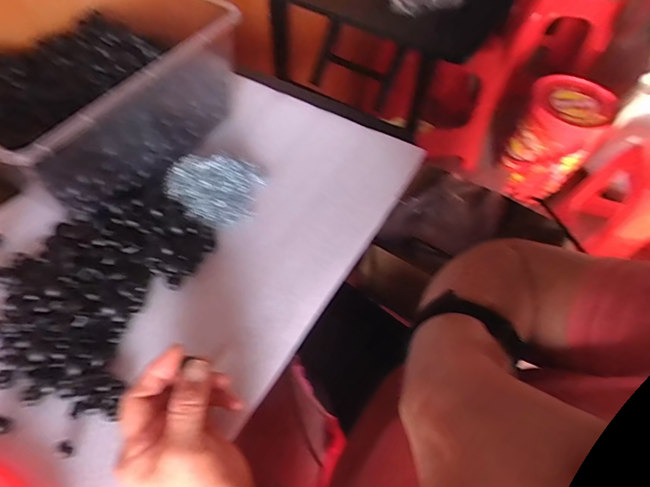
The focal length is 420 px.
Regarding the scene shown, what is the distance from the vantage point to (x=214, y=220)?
1.545 ft

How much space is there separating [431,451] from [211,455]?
0.180m

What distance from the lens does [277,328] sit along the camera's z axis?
0.410 metres

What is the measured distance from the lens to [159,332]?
399mm

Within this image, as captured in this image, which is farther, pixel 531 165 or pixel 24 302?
pixel 531 165

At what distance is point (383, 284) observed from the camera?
27.16 inches

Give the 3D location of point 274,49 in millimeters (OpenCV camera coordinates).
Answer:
(-114, -439, 940)

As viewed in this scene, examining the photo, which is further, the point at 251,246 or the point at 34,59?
the point at 34,59

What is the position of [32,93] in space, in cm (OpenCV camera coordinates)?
(-36.6, -18.8, 51.9)

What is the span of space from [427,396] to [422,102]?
145.7 cm

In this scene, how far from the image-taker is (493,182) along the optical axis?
155.8 centimetres

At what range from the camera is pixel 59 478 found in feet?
1.080

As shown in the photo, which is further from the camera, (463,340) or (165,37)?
(165,37)

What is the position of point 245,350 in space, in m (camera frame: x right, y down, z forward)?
(-0.075, 0.101, 0.392)

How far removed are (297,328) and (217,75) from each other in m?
0.348

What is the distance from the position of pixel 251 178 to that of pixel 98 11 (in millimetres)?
341

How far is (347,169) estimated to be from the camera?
0.535m

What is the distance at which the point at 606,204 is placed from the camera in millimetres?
1291

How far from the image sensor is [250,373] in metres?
0.381

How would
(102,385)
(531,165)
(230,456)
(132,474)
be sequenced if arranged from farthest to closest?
1. (531,165)
2. (102,385)
3. (230,456)
4. (132,474)

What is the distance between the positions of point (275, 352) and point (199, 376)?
0.096m

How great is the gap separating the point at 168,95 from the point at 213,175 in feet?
0.416

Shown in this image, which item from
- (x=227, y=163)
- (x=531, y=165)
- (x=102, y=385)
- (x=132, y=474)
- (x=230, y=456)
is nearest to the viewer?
(x=132, y=474)
